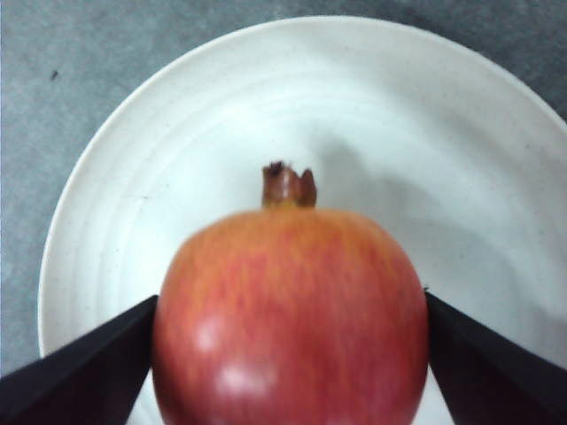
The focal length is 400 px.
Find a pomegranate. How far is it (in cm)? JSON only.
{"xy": [290, 322], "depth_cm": 8.3}
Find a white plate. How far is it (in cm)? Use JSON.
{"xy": [418, 136], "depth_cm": 14.6}
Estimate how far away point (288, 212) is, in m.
0.104
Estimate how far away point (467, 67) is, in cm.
12.6
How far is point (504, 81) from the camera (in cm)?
12.4
